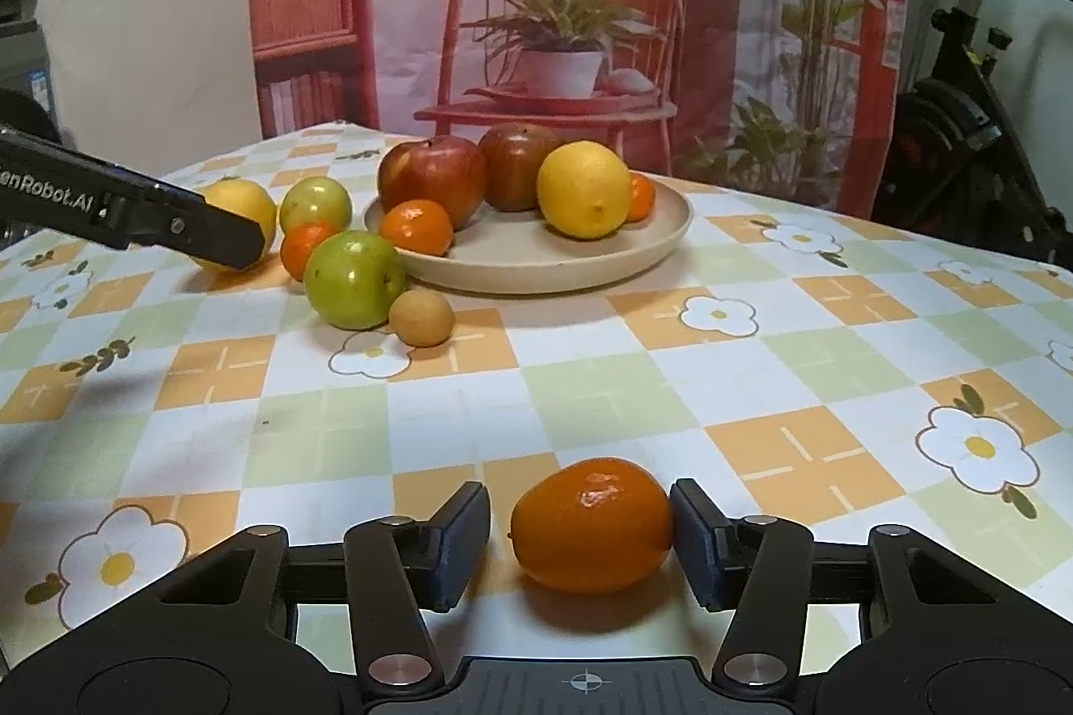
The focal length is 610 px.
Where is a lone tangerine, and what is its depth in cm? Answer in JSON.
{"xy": [593, 526], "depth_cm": 12.7}
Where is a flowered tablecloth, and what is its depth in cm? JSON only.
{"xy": [810, 458], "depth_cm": 19.9}
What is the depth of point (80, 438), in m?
0.190
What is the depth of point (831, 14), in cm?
96.3
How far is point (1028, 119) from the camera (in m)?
1.056
